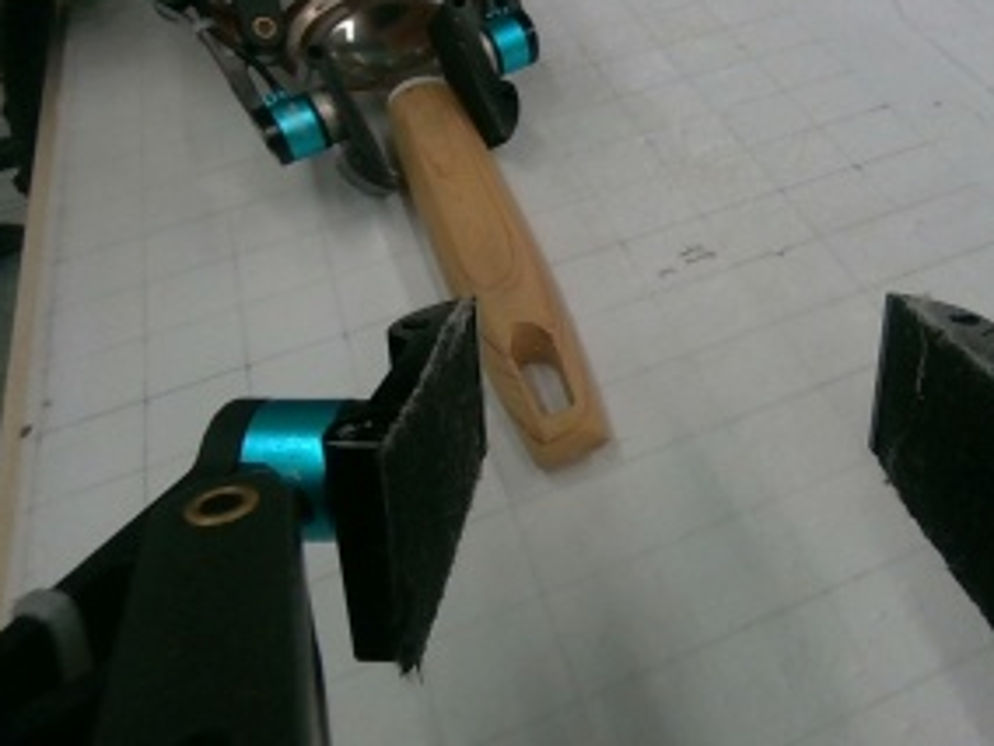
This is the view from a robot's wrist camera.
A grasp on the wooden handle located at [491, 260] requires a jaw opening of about 0.022 meters.
